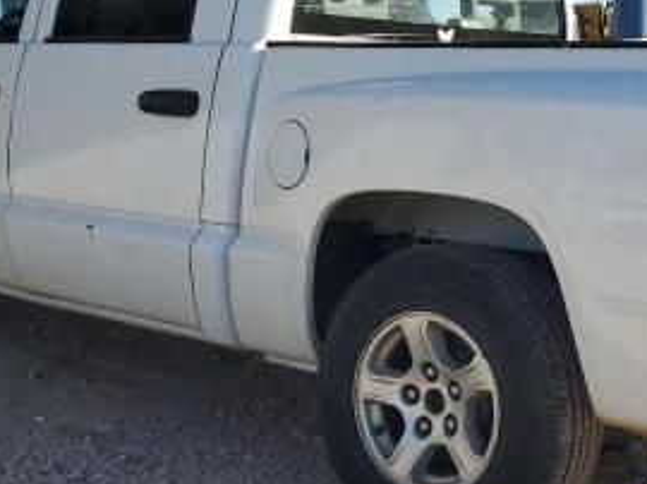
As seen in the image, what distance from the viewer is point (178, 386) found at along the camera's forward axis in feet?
16.1

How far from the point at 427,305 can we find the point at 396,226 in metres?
0.50

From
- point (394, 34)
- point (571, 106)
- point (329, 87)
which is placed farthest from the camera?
point (394, 34)

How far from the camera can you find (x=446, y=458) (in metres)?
3.35

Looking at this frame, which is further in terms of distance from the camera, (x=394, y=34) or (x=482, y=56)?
(x=394, y=34)

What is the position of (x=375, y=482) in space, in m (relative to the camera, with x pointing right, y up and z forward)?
(0.15, -0.69, 3.38)

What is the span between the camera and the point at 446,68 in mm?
3172

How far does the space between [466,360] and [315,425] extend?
4.27ft

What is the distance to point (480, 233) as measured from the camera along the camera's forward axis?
342 centimetres

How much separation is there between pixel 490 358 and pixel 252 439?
1.45 m

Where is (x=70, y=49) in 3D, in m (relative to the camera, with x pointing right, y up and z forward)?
(-0.88, 0.68, 4.28)

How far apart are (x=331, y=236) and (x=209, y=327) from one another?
0.54m

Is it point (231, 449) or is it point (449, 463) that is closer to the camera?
point (449, 463)

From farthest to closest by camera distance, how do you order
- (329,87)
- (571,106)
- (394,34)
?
(394,34)
(329,87)
(571,106)

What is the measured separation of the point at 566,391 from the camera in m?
2.99

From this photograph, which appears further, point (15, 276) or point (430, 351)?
point (15, 276)

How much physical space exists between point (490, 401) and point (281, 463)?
1.07 m

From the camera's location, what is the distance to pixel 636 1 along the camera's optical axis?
10877 mm

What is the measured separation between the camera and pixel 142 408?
466 cm

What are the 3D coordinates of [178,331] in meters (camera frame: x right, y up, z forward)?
(-0.48, -0.30, 4.04)

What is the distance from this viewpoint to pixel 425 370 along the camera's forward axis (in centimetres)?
328

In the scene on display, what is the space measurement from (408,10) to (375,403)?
5.00 ft

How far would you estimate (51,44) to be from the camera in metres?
4.37
